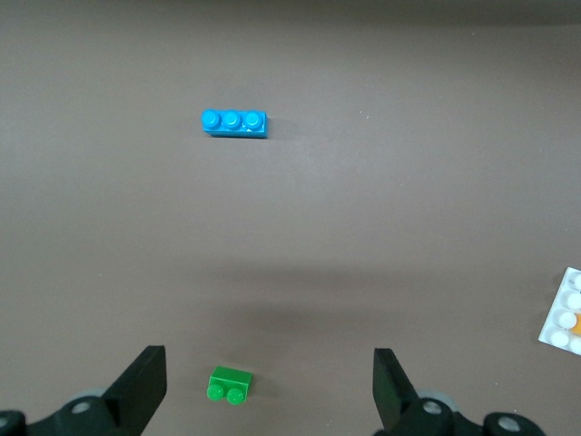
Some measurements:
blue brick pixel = (234, 123)
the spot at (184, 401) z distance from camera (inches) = 23
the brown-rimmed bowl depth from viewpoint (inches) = no brown-rimmed bowl visible
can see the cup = no
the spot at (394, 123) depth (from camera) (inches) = 22
